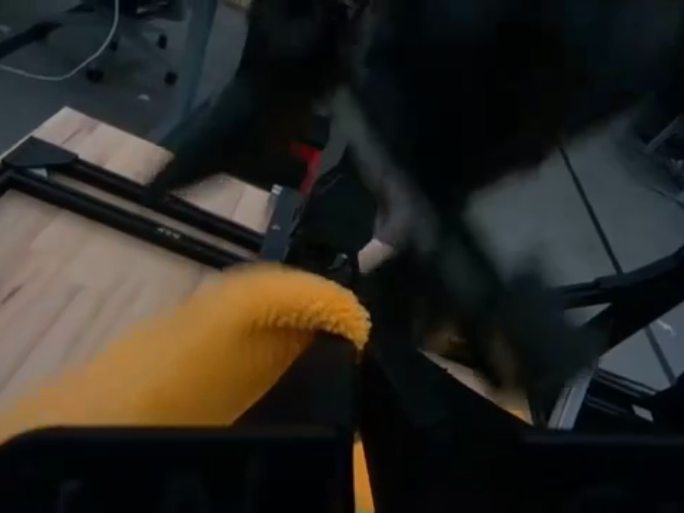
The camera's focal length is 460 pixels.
Prompt: Of the two, the spot at (539,331) and the spot at (160,23), which one is farther back?
Response: the spot at (160,23)

Prompt: I wonder if the spot at (547,224) is further away from the camera than the spot at (465,302). (Y/N)
Response: Y

Prompt: What's the z-distance of the spot at (515,315) from the camera?
Response: 124 millimeters

Prompt: Estimate how far the spot at (600,413) lies from the spot at (465,302) in the physical scene.
Response: 680 millimeters

Prompt: How far does the camera sit from the spot at (600,413)?
Response: 684 millimeters

Prompt: Guess how far the spot at (157,94) is from the lens.
Response: 2190 millimeters

Prompt: distance the spot at (157,94) and the spot at (539,331)
Response: 2415 millimeters

